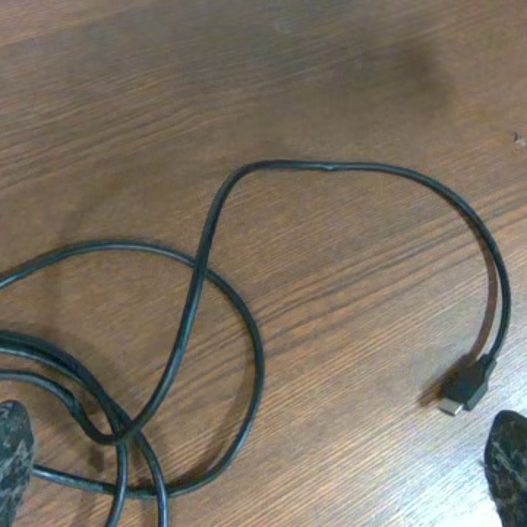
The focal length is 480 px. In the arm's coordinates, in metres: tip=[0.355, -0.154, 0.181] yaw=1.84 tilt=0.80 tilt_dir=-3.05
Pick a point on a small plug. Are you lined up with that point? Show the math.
Small plug: pixel (464, 388)
Spot straight below the gripper: (204, 428)
Error right in the image ≈ 0.165 m
Error up in the image ≈ 0.026 m
Image right, in the arm's axes = (cos(yaw), sin(yaw)) = (cos(1.84), sin(1.84)) = (-0.266, 0.964)
Image up, in the arm's axes = (-sin(yaw), cos(yaw)) = (-0.964, -0.266)
Move = error right × image right + error up × image up = 0.165 × (-0.266, 0.964) + 0.026 × (-0.964, -0.266) = (-0.069, 0.152) m
New position = tip + move = (0.355, -0.154) + (-0.069, 0.152) = (0.286, -0.002) m
Distance to move = √((-0.069)² + 0.152²) = 0.167 m
Lined up (within 0.02 m)? 0.167 ≥ 0.02, so no
